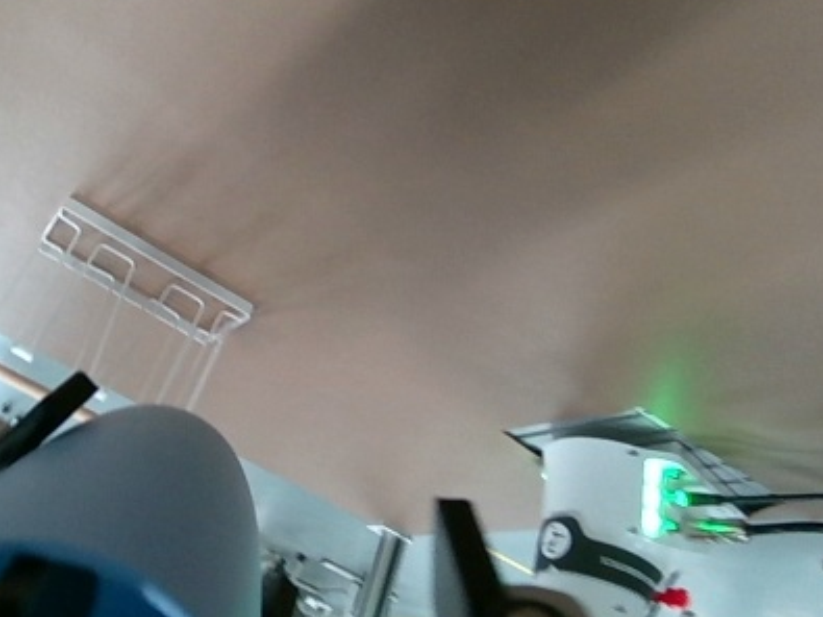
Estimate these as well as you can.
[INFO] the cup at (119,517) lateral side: left
